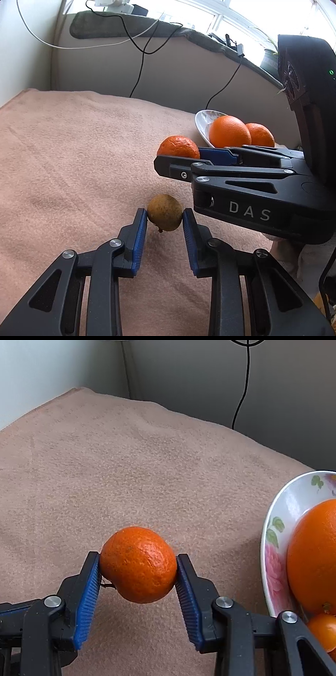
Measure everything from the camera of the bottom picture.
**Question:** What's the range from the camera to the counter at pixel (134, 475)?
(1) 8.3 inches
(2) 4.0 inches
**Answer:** 1

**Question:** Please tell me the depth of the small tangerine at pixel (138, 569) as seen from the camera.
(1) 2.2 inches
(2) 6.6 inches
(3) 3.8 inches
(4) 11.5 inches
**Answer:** 3

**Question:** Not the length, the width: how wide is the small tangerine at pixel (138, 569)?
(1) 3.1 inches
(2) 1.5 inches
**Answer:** 2

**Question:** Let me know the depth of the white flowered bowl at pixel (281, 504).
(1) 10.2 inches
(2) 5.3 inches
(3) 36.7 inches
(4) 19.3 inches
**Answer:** 2

